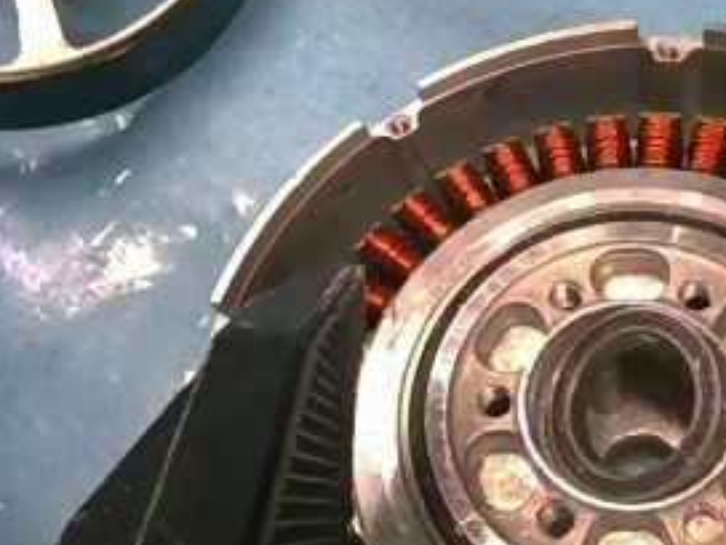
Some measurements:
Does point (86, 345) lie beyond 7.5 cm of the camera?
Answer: Yes
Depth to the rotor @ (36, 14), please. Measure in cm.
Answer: 18.5 cm
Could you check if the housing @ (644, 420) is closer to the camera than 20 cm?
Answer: Yes
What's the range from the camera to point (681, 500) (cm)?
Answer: 11.1 cm
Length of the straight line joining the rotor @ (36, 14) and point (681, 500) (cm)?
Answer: 13.6 cm
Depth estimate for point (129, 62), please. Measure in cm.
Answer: 18.4 cm
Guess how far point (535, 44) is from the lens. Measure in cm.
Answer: 13.0 cm
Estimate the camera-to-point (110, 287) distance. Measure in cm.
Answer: 17.6 cm
